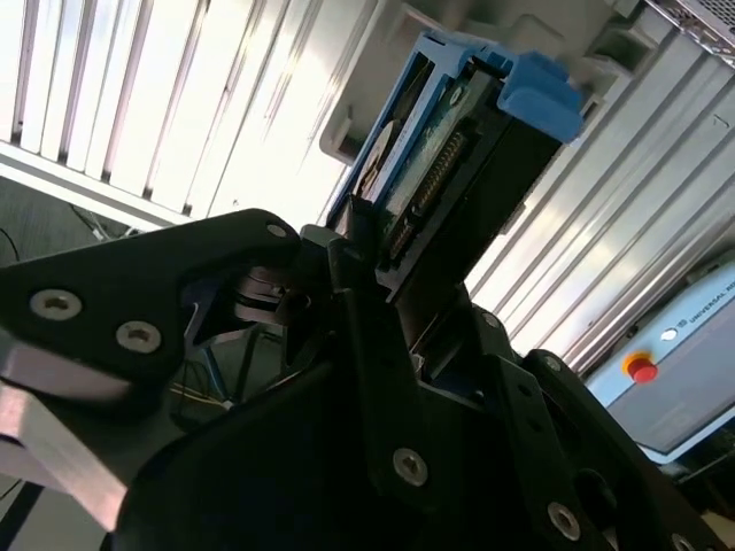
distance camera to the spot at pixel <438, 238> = 11.6 cm
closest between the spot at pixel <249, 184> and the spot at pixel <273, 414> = the spot at pixel <273, 414>
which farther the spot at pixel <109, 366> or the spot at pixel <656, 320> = the spot at pixel <656, 320>
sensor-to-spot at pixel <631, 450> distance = 9.4 cm
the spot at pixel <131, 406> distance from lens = 6.5 cm
